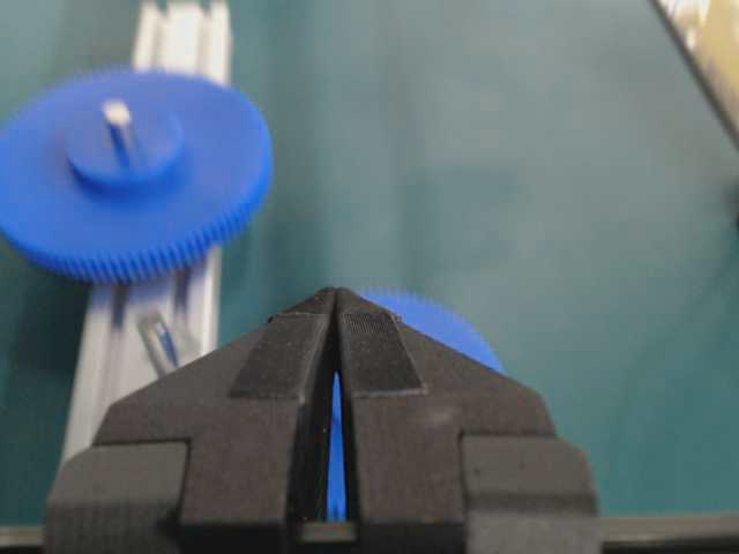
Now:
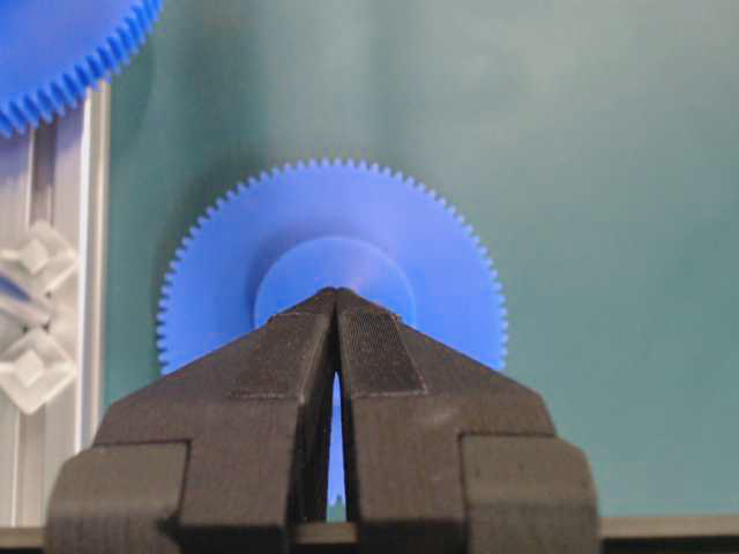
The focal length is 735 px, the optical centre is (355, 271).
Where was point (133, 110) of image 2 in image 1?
[235, 267]
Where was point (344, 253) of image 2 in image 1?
hidden
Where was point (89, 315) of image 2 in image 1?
hidden
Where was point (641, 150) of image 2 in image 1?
[601, 278]
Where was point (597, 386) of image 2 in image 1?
[588, 438]
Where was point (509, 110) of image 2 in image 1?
[501, 256]
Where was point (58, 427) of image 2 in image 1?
hidden
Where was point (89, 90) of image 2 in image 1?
[212, 245]
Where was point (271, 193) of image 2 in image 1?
hidden
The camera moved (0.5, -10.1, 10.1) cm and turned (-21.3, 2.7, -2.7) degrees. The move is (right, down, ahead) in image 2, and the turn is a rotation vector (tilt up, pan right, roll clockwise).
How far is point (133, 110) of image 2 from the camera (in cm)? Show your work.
Same point in image 1: (235, 267)
Lens distortion: small
Without the rotation = (235, 267) rotated by (21.3, -2.7, 2.7) degrees = (195, -29)
Disparity in y = -29 - 110 = -139 px
Pixels from centre = -29 - 271 = -300 px
Depth = (focal length * move down - pixels from centre * move ahead) / disparity = (735 * (-10.1) - (-300) * 10.1) / (-139) = (-7423.5 - (-3030)) / (-139) = -4393.5 / (-139) = 31.6 cm
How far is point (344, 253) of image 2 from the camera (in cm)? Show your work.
Same point in image 1: hidden, so can't triangulate
Depth by eye: about 28.4 cm
